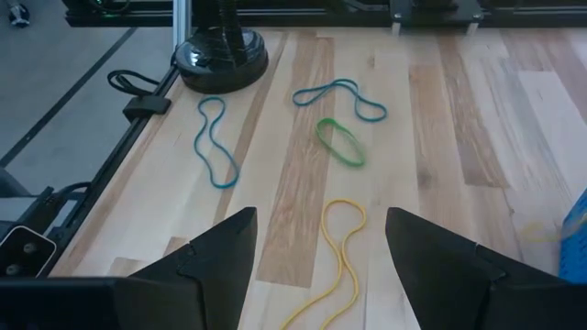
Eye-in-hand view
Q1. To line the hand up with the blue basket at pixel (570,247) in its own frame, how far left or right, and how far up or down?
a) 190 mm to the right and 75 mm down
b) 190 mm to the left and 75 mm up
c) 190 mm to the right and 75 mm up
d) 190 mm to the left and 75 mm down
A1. a

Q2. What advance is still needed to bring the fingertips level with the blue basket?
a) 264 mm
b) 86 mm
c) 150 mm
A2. b

